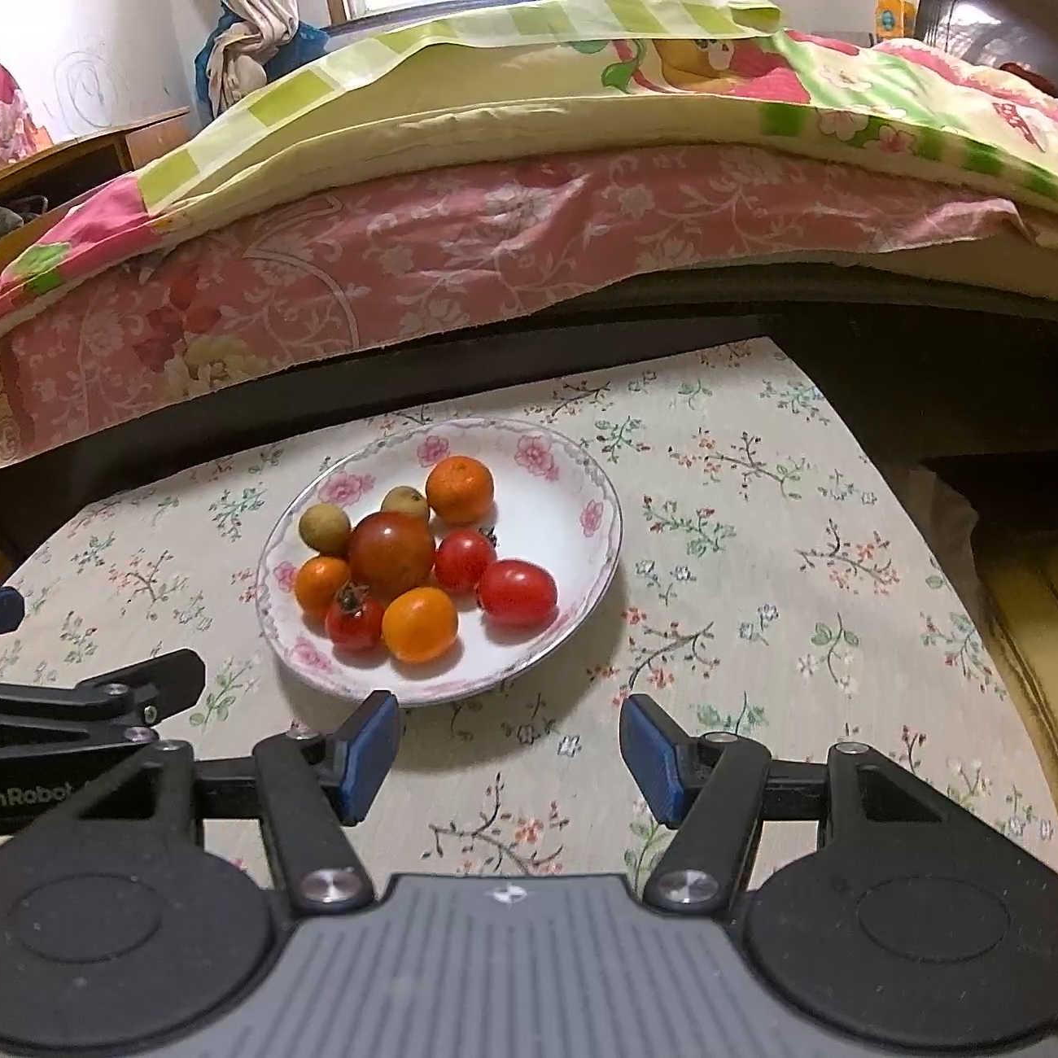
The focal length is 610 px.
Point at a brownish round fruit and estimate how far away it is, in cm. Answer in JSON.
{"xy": [391, 548], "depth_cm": 27.7}
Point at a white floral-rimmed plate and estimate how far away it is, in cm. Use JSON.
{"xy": [553, 497], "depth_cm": 31.7}
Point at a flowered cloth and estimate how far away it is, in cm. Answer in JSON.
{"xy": [776, 601], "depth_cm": 26.9}
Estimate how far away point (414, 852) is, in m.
0.222
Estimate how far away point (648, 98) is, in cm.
29.3
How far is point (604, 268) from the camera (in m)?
0.356
